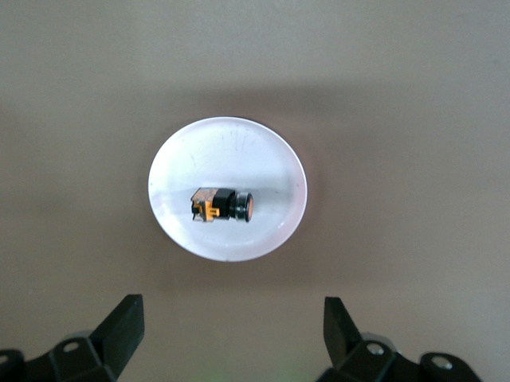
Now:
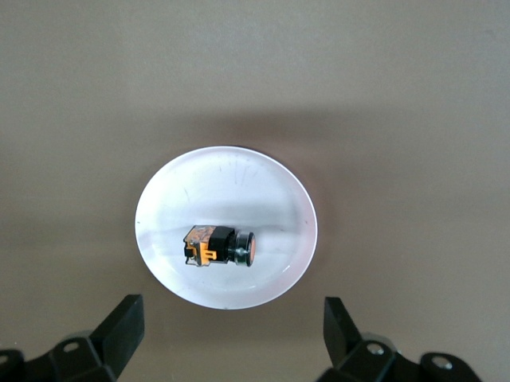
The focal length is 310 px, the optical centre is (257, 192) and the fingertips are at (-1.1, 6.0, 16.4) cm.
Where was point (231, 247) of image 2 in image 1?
[232, 205]
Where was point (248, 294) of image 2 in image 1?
[246, 248]
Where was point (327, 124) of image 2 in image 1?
[318, 99]
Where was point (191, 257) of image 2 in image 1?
[197, 214]
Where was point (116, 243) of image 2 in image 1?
[132, 203]
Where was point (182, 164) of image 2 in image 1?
[189, 133]
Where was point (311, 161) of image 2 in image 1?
[304, 132]
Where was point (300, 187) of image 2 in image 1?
[292, 154]
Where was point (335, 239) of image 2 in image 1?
[324, 202]
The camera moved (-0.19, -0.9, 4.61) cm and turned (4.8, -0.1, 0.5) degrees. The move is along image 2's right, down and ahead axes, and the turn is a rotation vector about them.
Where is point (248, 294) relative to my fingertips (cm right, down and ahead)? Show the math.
In image 1: (246, 248)
Lens distortion: small
Corrected for the turn = (246, 248) rotated by (-4.8, 0.1, -0.5) degrees = (247, 275)
Disparity in y = 275 − 294 = -19 px
Pixels from centre = 275 − 192 = 83 px
Depth = (focal length × move down − pixels from centre × move ahead) / disparity = (310 × (-0.9) − 83 × 4.61) / (-19) = (-279 − 382.63) / (-19) = -661.63 / (-19) = 34.8 cm
Right of the camera ≈ -1.0 cm
Down from the camera ≈ 11.6 cm
From the fingertips = (right, down, depth) − fingertips = (-1.0, 11.6, 34.8) − (-1.1, 6.0, 16.4) = (0.1, 5.6, 18.4) cm
Would the fingertips close on that exact spot? no
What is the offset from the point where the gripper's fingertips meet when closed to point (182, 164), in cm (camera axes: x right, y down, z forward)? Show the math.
In image 1: (189, 133)
Lens distortion: small
Corrected for the turn = (189, 133) rotated by (-4.8, 0.1, -0.5) degrees = (190, 160)
Disparity in x = 190 − 182 = 8 px, too small to triangulate
Estimated depth ≈ 29.8 cm
Right of the camera = (x − centre x) × depth / focal length = (182 − 257) × 29.8 / 310 = -7.2 cm
Down from the camera = (y − centre y) × depth / focal length = (164 − 192) × 29.8 / 310 = -2.7 cm
From the fingertips = (right, down, depth) − fingertips = (-7.2, -2.7, 29.8) − (-1.1, 6.0, 16.4) = (-6.1, -8.7, 13.4) cm
Would the fingertips close on that exact spot? no
